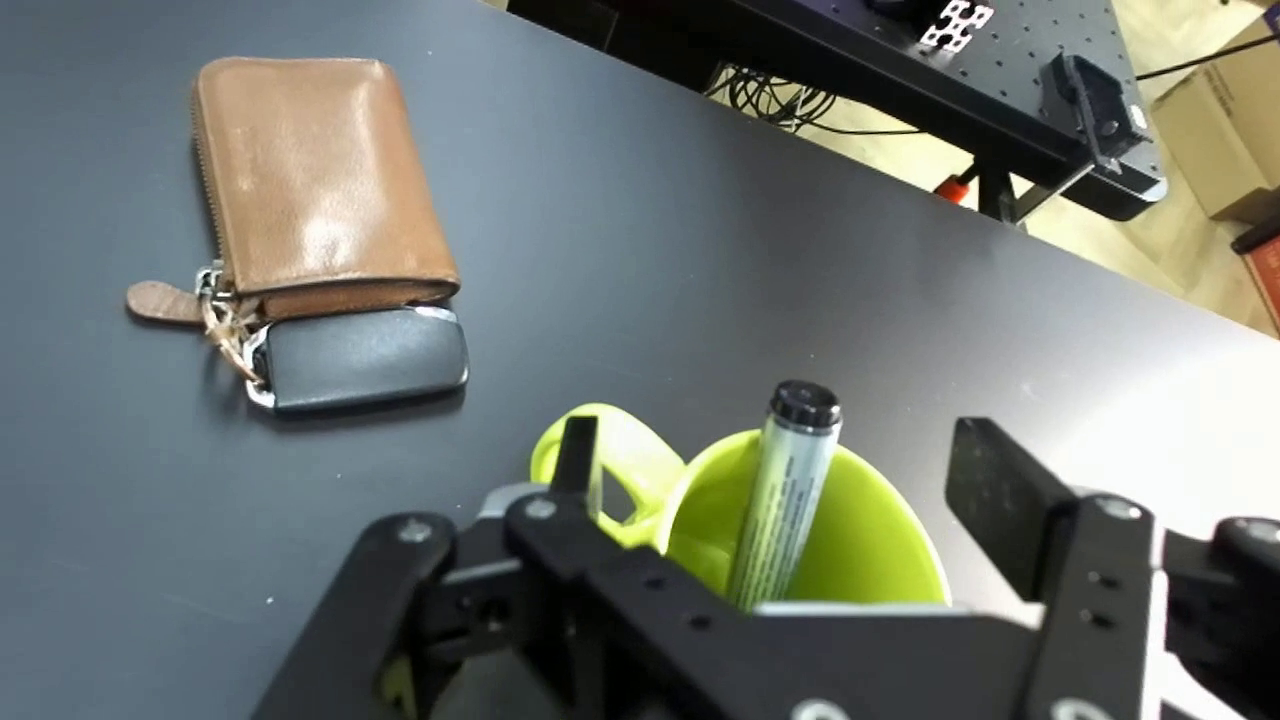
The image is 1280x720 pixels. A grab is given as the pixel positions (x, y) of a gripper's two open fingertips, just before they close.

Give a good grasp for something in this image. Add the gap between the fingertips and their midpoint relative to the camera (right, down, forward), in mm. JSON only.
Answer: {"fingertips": [[198, 242], [451, 228]], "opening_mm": 90, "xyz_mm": [-119, -49, 282]}

